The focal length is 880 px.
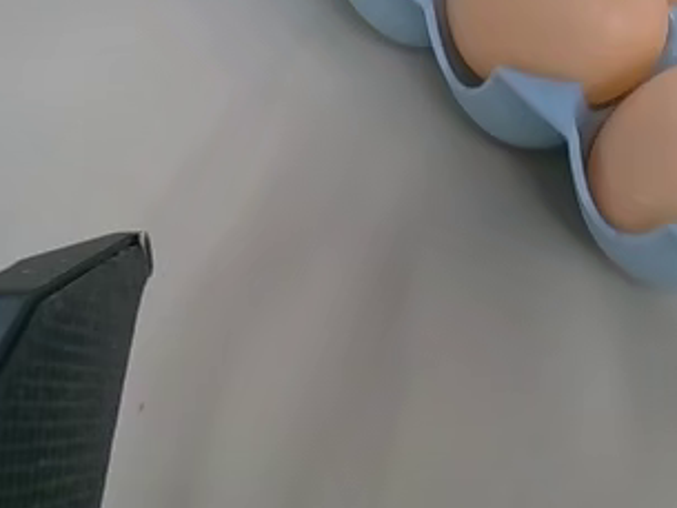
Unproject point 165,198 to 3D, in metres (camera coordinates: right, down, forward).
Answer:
(-0.035, -0.012, 0.182)

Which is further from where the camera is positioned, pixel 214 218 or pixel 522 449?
pixel 214 218

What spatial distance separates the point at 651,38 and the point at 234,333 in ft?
0.327

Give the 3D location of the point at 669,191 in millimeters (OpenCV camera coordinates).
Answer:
(58, -11, 150)

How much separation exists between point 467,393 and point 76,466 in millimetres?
80

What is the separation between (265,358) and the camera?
15.4 centimetres

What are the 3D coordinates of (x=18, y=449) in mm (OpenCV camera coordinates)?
(-25, 15, 71)

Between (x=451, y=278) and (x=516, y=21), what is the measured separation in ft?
0.175

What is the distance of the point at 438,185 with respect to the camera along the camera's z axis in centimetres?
18.9

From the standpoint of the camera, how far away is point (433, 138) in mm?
202

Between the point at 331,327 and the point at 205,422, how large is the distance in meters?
0.029

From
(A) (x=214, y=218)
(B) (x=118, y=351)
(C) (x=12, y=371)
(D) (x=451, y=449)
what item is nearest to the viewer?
(C) (x=12, y=371)

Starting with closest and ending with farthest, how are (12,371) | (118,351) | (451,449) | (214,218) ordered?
(12,371)
(118,351)
(451,449)
(214,218)

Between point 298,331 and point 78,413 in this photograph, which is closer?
point 78,413

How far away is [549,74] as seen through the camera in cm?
17.1

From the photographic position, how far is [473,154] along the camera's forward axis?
0.198 metres

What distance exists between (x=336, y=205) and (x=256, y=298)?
0.100 feet

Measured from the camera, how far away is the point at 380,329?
0.159m

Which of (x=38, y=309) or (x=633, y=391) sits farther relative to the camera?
(x=633, y=391)

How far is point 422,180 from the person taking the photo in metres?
0.190

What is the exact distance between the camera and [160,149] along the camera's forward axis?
194 millimetres

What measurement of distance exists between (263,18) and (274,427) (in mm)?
129

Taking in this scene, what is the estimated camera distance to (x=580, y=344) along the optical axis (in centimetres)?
15.8
